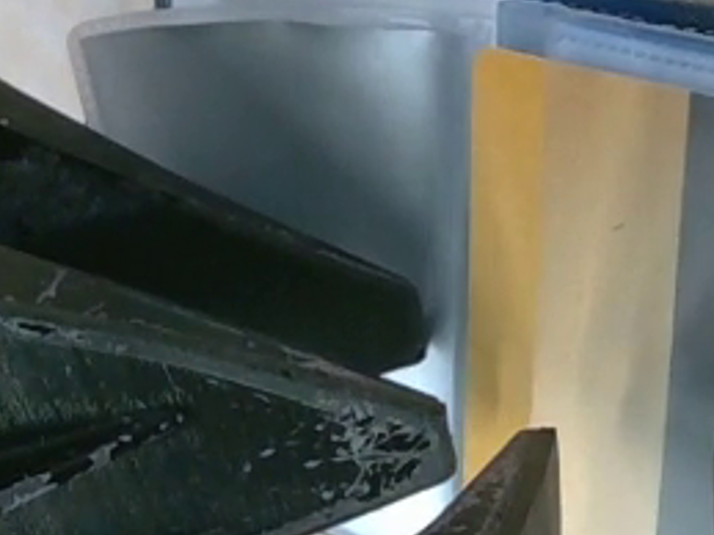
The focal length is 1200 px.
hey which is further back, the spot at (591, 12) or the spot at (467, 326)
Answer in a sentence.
The spot at (467, 326) is the more distant one.
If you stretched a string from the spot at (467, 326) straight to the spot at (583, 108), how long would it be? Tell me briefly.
~4.1cm
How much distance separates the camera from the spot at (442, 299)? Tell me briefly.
Around 18.3cm.
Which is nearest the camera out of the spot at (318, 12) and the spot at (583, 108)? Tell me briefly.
Should be the spot at (583, 108).
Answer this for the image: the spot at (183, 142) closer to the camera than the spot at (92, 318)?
Nope.
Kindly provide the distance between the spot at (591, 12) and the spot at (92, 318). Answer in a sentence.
I'd say 7.2cm.
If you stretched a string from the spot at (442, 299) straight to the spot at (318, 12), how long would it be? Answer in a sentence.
I get 5.0cm.
